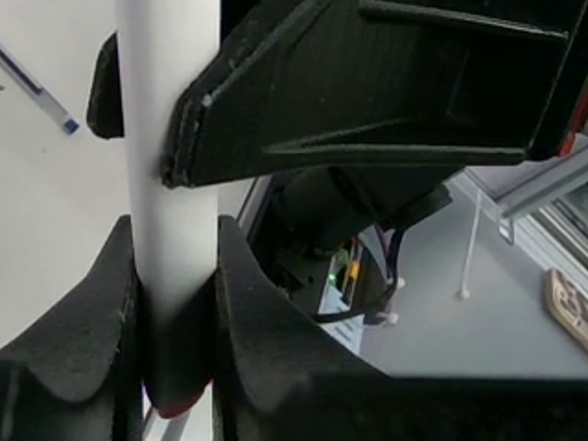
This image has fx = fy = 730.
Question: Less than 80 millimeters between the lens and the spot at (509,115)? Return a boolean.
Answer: False

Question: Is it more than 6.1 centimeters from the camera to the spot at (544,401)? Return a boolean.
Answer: False

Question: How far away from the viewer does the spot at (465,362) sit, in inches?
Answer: Roughly 26.4 inches

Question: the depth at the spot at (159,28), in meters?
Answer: Roughly 0.079 meters

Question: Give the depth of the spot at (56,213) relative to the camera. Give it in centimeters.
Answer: Roughly 42.7 centimeters

